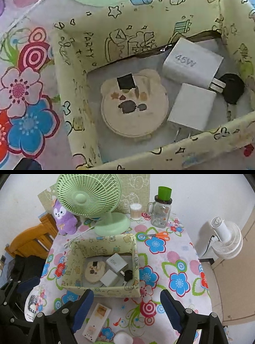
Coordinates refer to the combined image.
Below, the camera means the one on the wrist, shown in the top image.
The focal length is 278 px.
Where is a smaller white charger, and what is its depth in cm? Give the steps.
Location: (192, 107)
Edge pixels: (185, 127), (199, 87)
Apparent span = sqrt((199 - 185)^2 + (127 - 87)^2) = 42 px
Physical span: about 4.4 cm
Depth = focal length * physical span / apparent span = 278 * 4.4 / 42 = 29.1 cm
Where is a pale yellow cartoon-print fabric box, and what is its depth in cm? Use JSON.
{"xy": [183, 157], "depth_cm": 21.1}
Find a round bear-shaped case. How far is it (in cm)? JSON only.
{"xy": [134, 107], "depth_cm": 29.7}
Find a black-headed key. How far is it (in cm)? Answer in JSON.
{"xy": [233, 87], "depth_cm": 31.2}
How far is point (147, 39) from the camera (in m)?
0.311
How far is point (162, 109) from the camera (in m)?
0.293
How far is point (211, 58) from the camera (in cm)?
30.4
